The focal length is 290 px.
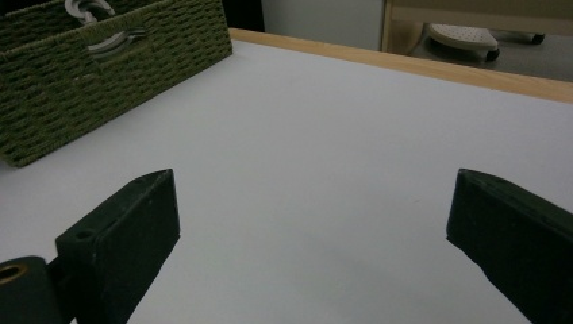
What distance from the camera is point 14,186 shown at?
0.34 metres

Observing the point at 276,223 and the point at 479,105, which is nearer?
the point at 276,223

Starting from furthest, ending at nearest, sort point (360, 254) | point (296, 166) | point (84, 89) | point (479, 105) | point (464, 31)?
point (464, 31), point (84, 89), point (479, 105), point (296, 166), point (360, 254)

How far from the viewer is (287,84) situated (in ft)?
1.44

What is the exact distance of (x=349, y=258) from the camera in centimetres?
22.4

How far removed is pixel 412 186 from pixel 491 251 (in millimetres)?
202

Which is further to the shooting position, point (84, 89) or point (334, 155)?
point (84, 89)

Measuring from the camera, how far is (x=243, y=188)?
0.29 meters

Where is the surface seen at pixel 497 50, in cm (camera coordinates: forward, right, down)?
(159.6, 116.1, -61.0)

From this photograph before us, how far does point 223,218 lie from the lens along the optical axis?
26.9cm

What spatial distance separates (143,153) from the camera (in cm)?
35.7

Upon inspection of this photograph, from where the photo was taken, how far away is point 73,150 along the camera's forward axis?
1.248ft

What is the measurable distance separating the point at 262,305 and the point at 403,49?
1.77 meters

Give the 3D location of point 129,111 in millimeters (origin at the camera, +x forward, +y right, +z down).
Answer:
(439, -235, -76)

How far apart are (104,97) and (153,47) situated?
102mm

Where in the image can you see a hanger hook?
(72, 8)

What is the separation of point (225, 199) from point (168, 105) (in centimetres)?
22.4

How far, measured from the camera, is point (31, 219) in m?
0.30

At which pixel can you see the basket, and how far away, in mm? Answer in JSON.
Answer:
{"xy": [102, 74], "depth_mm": 393}
